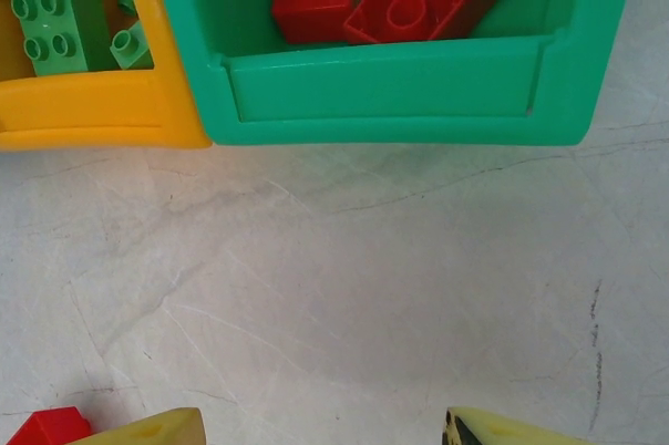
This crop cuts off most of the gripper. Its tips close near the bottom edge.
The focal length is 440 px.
[INFO] the yellow bin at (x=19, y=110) left/right of gripper: left
[INFO] the red lego at (x=49, y=428) lateral offset from the jaws (cm): 10.6 to the left
[INFO] the yellow bin distance along gripper axis (cm): 12.2
[INFO] depth reading for the red lego at (x=49, y=428) (cm): 16.8
